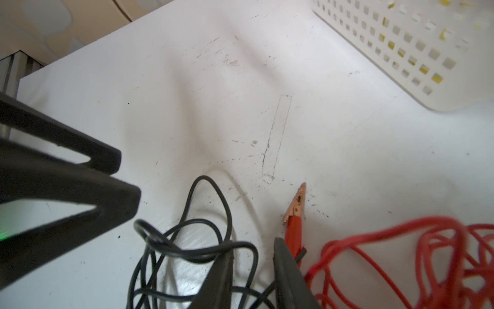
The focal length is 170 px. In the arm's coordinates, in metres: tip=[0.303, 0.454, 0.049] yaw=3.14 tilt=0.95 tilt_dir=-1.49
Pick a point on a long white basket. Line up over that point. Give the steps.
Long white basket: pixel (428, 41)
Where the gripper would land: (257, 247)
Error right in the image: about 0.121 m
Error up in the image: about 0.112 m
Image right, in the arm's axes = (cos(yaw), sin(yaw)) = (cos(3.14), sin(3.14)) = (-1.000, 0.002)
Image up, in the arm's axes = (-sin(yaw), cos(yaw)) = (-0.002, -1.000)
Move = error right * image right + error up * image up = 0.121 * (-1.000, 0.002) + 0.112 * (-0.002, -1.000) = (-0.121, -0.112) m
Target = tip + move = (0.303, 0.454) + (-0.121, -0.112) = (0.182, 0.342) m
Length of the move = sqrt((-0.121)^2 + (-0.112)^2) = 0.165 m
Already lined up (within 0.02 m)? 0.165 >= 0.02, so no
